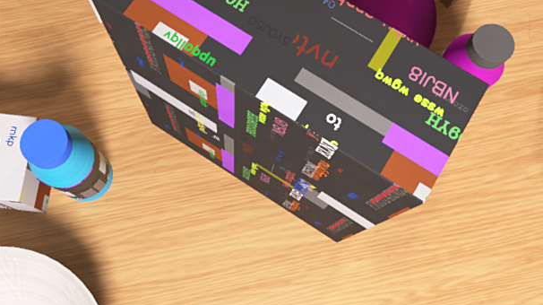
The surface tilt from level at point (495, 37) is 0 deg.
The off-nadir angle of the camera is 13 deg.
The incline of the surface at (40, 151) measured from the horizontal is 0 deg.
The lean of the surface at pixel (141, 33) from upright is 0 deg.
